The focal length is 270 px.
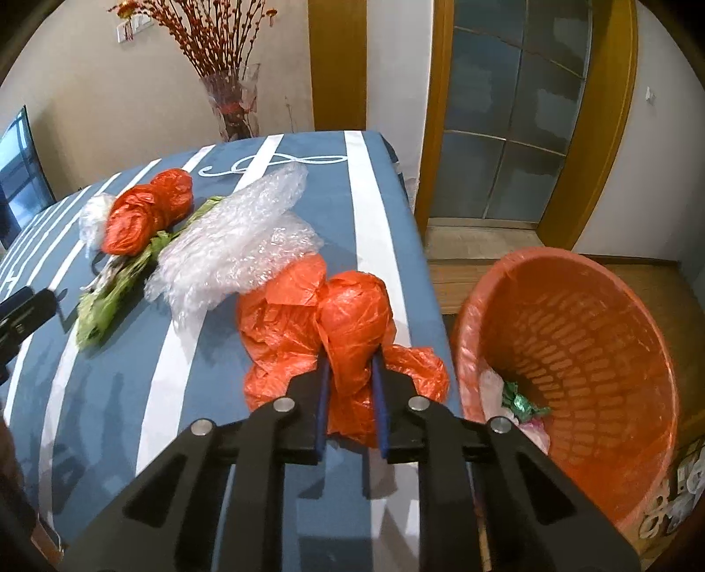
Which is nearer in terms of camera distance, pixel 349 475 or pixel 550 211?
pixel 349 475

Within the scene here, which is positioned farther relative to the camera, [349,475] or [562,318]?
[562,318]

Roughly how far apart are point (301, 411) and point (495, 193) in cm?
156.3

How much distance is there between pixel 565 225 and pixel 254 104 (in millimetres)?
1595

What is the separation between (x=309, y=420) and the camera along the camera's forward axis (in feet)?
0.242

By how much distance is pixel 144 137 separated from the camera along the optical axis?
0.669m

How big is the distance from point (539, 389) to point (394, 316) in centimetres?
34.4

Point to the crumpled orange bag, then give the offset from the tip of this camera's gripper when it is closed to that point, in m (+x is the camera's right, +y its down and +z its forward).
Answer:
(344,325), offset (-0.004, -0.021, -0.019)

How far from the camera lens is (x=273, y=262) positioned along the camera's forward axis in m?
0.146

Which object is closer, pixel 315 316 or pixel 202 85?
pixel 315 316

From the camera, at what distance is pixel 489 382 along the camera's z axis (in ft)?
0.903

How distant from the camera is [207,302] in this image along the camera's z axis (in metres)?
0.134

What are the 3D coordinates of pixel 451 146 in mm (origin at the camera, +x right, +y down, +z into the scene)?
(477, -669, 1092)

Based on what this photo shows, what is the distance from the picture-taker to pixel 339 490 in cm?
9.9

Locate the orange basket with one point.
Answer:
[617, 431]

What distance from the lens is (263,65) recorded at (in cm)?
57.2

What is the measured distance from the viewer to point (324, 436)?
0.072 metres

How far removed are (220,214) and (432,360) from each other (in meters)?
0.161

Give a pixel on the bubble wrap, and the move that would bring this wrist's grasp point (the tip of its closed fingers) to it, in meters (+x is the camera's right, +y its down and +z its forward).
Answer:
(234, 246), offset (-0.069, -0.060, 0.016)

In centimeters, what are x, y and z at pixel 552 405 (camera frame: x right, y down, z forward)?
(31.0, 18.3, 30.0)
